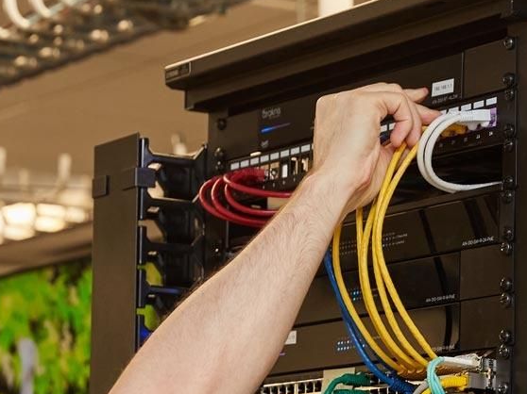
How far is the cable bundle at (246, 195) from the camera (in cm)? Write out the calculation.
Edge pixels: (197, 195), (290, 195)
True size ≈ 9.2 cm
Size in pixels = 290 − 197 = 93 px
Focal length ≈ 1680 px
Distance from the camera = focal length × true size ÷ size in pixels = 1680 × 9.2 ÷ 93 = 166.2 cm
